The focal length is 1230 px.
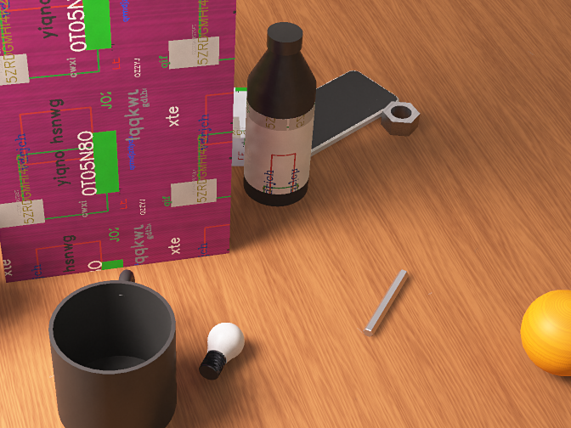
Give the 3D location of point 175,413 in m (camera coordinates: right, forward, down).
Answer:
(-0.084, 0.940, 0.152)

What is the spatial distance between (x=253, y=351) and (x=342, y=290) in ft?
0.334

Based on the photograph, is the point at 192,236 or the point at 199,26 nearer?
the point at 199,26

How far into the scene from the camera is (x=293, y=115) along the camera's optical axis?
1.047 m

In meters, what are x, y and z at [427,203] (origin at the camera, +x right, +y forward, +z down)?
(0.131, 1.130, -0.010)

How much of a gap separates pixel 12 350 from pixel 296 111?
30.5 centimetres

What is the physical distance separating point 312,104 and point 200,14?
7.48 inches

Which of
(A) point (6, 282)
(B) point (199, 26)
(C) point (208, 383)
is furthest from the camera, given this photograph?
(A) point (6, 282)

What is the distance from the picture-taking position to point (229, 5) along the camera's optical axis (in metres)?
0.895

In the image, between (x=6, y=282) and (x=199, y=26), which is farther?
(x=6, y=282)

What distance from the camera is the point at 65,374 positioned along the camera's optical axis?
0.873m

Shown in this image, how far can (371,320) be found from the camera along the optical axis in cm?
100.9

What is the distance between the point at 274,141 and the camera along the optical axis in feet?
3.494

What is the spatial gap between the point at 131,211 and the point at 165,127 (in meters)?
0.088

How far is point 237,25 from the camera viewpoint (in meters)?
1.325

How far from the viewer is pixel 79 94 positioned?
0.917 m

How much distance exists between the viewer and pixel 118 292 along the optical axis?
0.924m
